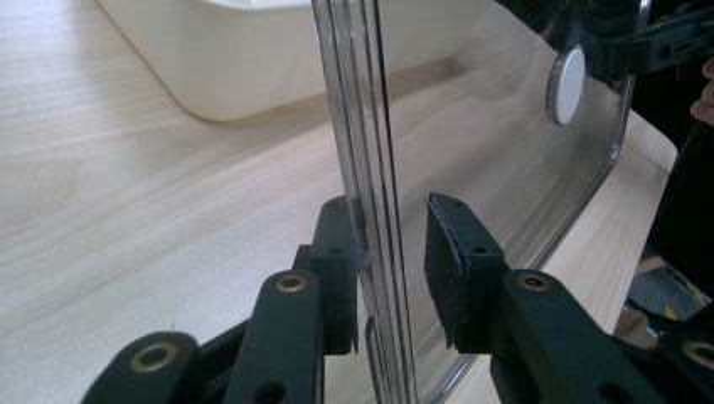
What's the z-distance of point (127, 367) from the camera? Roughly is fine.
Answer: 5 cm
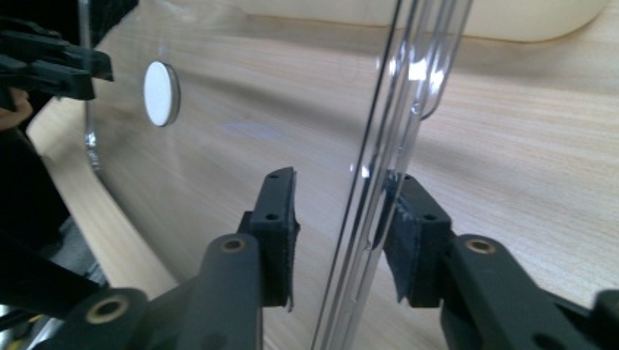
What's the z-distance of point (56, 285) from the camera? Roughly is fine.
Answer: 41 cm
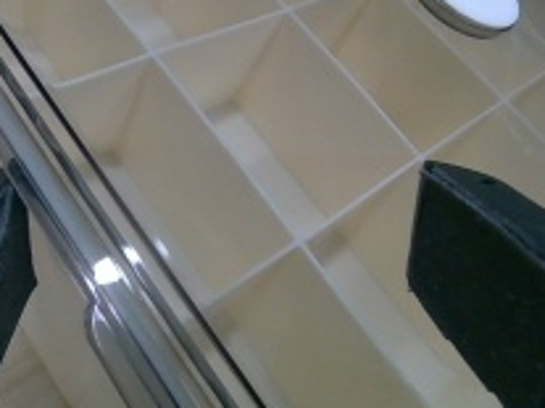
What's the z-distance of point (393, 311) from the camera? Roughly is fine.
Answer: 21 cm
